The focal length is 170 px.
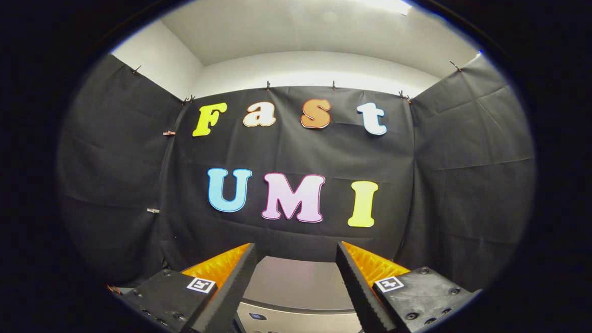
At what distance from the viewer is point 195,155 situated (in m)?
1.084

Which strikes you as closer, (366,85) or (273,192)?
(273,192)

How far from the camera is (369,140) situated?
3.138 feet

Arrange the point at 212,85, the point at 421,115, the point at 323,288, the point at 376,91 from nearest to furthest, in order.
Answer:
the point at 323,288 < the point at 421,115 < the point at 376,91 < the point at 212,85

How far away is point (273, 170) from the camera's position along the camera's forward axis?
979 millimetres

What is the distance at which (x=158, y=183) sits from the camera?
99.9 cm

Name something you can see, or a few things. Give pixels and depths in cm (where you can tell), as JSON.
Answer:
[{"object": "black cloth wall", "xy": [456, 166]}, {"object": "washing machine", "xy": [300, 297], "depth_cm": 27.2}, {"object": "white wall", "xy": [304, 68], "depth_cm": 132.9}]

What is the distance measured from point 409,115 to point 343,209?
93.9 centimetres

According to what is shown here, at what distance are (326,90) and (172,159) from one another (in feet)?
4.502

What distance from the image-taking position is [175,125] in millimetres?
1215

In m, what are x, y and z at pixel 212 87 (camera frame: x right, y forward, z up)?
(-0.890, 1.423, 0.998)

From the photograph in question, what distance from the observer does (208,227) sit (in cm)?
91.8

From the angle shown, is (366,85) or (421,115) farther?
(366,85)

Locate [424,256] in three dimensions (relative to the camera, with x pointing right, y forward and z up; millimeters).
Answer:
(722, 566, -554)

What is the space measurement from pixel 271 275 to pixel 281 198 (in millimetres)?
562

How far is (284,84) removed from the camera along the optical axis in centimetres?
127.2

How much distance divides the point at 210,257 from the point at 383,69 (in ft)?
7.976

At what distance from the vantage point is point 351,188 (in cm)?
89.0
